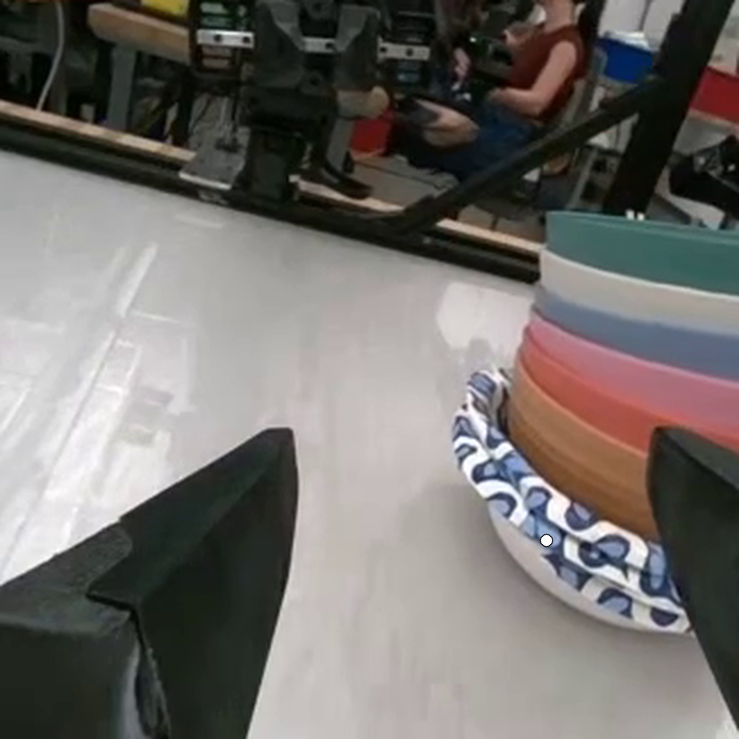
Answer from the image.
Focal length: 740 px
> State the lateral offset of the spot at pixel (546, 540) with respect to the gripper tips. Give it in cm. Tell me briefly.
Just about 5.0 cm right.
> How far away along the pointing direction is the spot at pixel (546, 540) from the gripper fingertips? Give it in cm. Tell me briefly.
Something like 16.9 cm.
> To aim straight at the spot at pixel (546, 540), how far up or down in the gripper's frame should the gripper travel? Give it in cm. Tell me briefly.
13.4 cm down in the tool frame.
